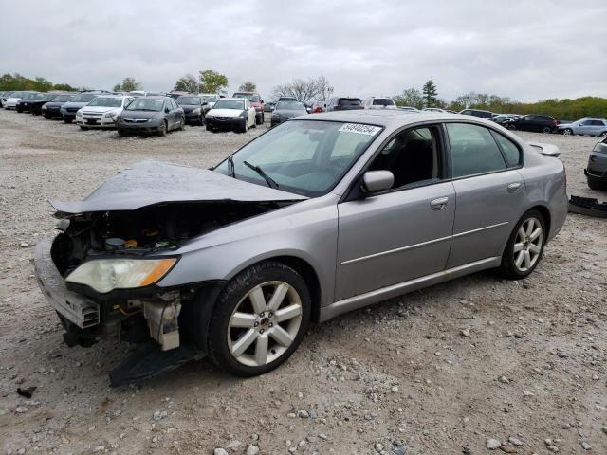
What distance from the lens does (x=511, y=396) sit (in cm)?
296

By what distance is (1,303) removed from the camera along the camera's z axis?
395 cm

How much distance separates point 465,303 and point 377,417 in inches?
71.2

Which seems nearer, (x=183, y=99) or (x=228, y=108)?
(x=228, y=108)

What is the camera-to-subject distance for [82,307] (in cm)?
260

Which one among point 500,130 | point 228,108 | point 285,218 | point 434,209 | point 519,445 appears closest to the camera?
point 519,445

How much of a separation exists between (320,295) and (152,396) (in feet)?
3.84

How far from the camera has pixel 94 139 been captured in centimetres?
1772

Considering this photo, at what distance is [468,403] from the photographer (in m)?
2.88

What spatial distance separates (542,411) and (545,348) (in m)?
0.83

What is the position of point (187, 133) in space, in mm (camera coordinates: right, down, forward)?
(-4852, -3941, 20781)

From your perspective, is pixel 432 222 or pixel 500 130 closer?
pixel 432 222

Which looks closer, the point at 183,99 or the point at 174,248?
the point at 174,248

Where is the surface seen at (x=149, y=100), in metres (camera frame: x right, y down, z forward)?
(-6.02, -4.95, 19.44)

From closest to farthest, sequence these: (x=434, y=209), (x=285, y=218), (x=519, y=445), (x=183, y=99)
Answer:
(x=519, y=445) → (x=285, y=218) → (x=434, y=209) → (x=183, y=99)

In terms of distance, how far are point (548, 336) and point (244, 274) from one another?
7.88 ft

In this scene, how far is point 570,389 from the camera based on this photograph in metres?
3.06

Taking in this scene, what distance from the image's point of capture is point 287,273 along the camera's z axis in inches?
117

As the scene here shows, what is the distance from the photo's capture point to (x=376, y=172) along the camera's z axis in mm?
3320

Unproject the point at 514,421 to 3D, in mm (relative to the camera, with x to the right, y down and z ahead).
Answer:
(1160, 1066, 2736)

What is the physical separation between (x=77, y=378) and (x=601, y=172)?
9.59 metres

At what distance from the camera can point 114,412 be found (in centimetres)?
270

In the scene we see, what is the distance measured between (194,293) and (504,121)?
135 ft
